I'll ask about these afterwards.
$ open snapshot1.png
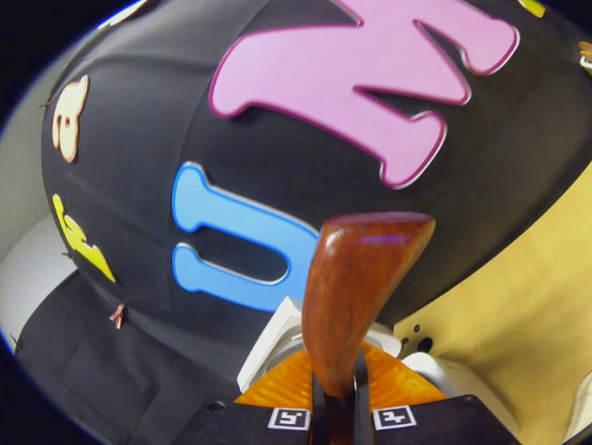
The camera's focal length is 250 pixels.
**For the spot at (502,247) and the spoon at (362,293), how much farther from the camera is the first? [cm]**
32 cm

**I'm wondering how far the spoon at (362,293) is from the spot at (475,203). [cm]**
38 cm

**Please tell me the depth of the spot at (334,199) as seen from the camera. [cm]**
33 cm

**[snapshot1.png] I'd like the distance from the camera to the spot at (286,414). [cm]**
6 cm

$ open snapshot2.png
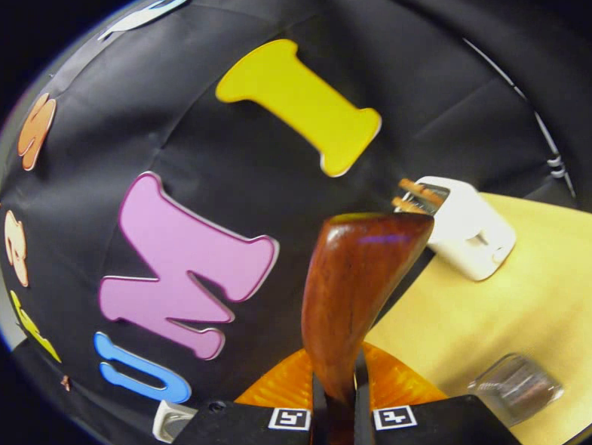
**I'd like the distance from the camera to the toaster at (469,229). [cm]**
30 cm

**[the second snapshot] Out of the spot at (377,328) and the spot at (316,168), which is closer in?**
The spot at (316,168)

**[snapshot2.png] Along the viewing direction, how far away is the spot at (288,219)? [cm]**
45 cm

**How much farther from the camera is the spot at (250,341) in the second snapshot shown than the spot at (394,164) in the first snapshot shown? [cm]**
20 cm

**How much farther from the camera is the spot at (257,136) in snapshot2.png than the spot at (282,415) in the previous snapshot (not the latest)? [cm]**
34 cm

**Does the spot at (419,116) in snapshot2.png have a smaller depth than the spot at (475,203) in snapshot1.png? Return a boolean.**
False

